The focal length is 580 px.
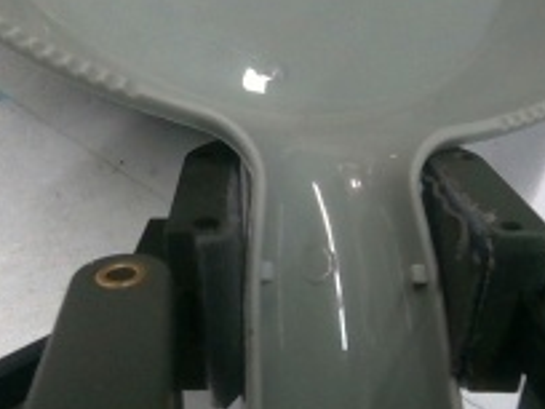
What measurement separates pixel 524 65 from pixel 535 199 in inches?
1.45

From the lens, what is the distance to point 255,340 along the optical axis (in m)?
0.082

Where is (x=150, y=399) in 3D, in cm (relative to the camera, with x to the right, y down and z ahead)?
(-1.2, 1.9, 5.5)

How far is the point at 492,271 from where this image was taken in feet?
0.247

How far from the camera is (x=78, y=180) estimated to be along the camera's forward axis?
0.407 feet

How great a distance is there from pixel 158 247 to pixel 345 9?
3.20 inches

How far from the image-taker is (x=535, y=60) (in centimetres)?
12.7

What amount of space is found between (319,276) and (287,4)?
0.249 feet

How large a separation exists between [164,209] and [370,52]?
59 mm

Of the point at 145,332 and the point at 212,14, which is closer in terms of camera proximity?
the point at 145,332

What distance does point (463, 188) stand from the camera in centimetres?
8.9

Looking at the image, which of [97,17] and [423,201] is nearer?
[423,201]

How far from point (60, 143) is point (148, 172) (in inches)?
0.76

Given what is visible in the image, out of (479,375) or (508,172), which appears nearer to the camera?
(479,375)

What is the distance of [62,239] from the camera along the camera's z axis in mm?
119

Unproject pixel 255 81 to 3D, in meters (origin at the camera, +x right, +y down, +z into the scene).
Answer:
(-0.004, -0.027, 0.129)

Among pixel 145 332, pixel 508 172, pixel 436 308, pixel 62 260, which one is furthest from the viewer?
pixel 508 172

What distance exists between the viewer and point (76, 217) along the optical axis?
121 millimetres

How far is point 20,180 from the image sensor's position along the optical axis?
121 millimetres

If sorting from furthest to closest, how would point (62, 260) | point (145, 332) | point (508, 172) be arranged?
point (508, 172) → point (62, 260) → point (145, 332)

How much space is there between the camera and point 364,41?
137mm

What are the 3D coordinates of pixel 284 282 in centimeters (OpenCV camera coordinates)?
(0.2, 1.2, 8.8)
